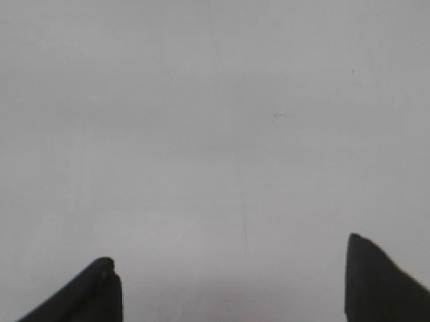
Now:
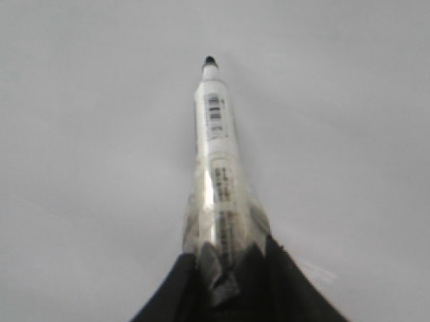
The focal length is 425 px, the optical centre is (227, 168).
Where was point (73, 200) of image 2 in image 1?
out of view
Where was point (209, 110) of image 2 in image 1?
out of view
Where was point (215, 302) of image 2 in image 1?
on the gripper
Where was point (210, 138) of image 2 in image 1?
out of view
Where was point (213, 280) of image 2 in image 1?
on the gripper
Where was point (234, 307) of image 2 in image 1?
on the gripper
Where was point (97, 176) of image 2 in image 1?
out of view
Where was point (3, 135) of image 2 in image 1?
out of view
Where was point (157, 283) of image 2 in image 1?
out of view
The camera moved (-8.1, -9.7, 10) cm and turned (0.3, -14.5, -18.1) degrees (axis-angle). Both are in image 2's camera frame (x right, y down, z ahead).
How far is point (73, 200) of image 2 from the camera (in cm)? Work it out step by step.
Match in image 1: out of view, so can't triangulate
Depth by eye ≈ 28.2 cm
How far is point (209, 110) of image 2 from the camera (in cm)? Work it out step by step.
Match in image 1: out of view, so can't triangulate
Depth by eye ≈ 18.4 cm
